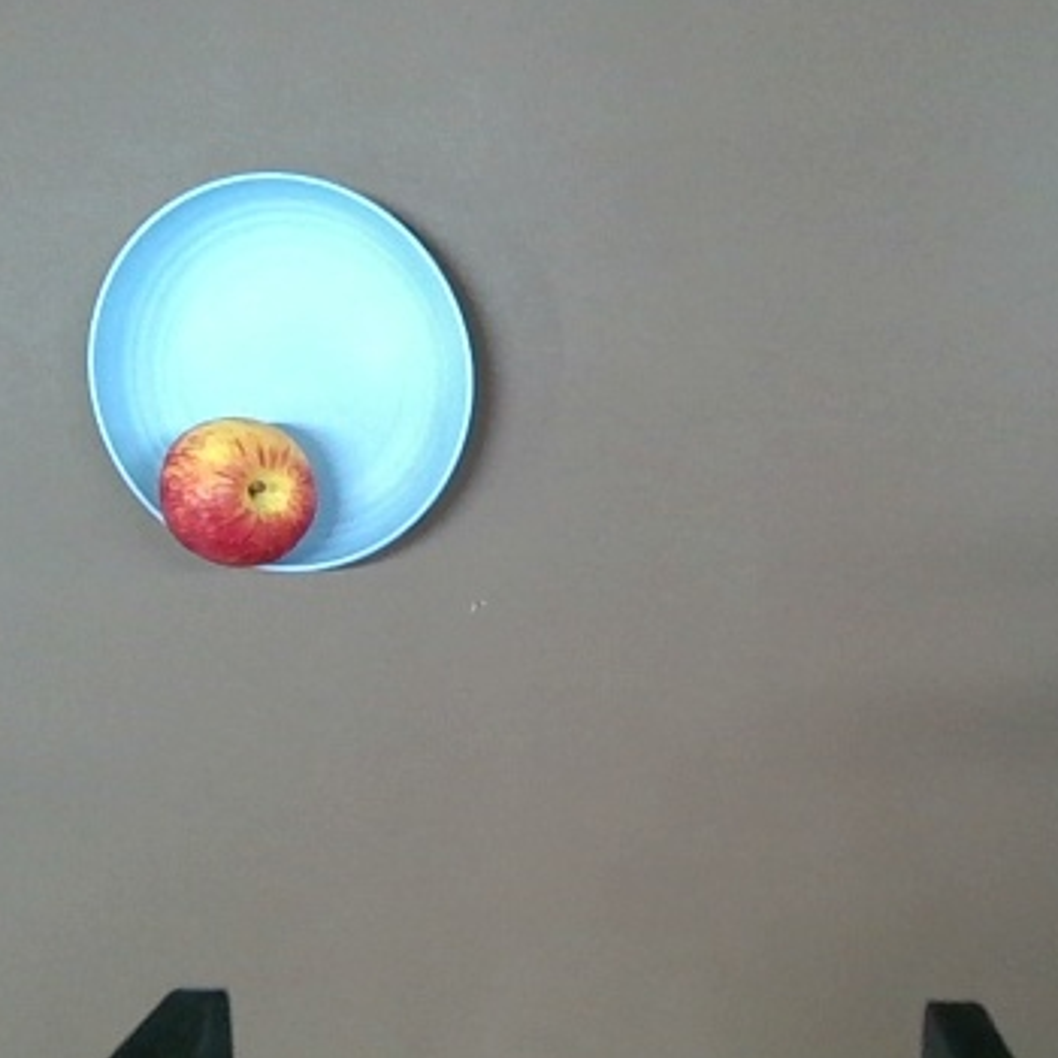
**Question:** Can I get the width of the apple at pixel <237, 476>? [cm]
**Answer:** 7.3 cm

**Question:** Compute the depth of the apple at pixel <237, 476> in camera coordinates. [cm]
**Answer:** 57.2 cm

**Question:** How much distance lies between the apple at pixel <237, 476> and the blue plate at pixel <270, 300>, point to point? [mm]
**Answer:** 100 mm

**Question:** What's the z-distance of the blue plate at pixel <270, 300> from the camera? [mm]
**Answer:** 603 mm

